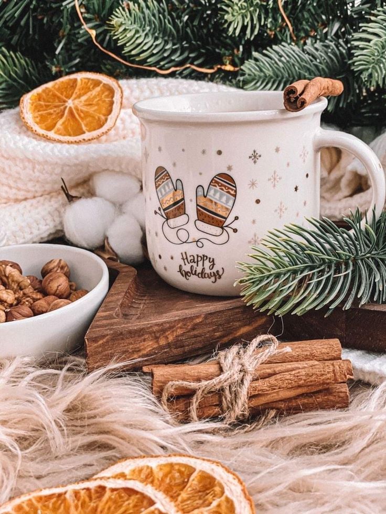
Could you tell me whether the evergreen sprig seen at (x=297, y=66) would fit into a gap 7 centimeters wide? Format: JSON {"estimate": true}
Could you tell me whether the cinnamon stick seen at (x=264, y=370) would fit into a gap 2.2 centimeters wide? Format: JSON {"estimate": true}
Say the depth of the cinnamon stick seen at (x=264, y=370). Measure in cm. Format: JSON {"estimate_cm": 39.4}
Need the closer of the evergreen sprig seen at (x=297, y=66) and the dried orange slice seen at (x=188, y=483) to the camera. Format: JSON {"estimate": "dried orange slice"}
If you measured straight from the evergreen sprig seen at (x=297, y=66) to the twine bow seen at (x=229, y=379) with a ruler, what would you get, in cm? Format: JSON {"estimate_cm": 19.1}
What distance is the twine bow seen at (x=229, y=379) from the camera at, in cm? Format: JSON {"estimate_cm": 38.9}
